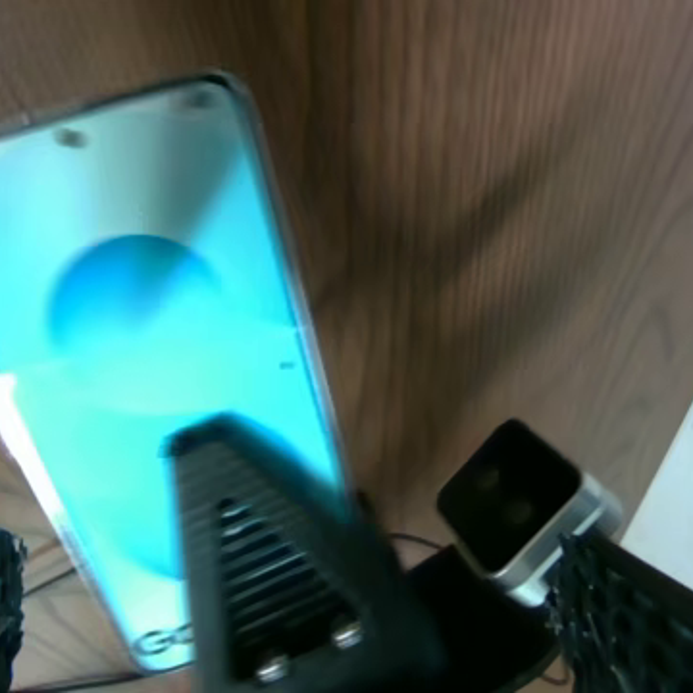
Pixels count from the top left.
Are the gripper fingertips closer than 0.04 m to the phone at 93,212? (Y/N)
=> N.
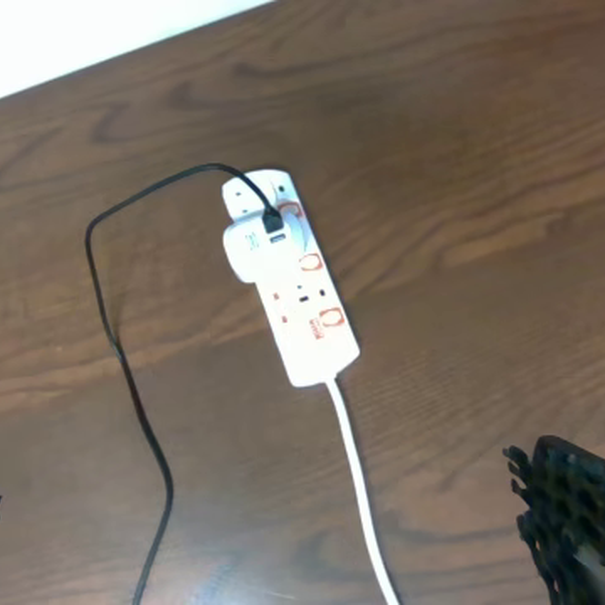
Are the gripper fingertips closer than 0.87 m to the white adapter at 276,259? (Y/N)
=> Y.
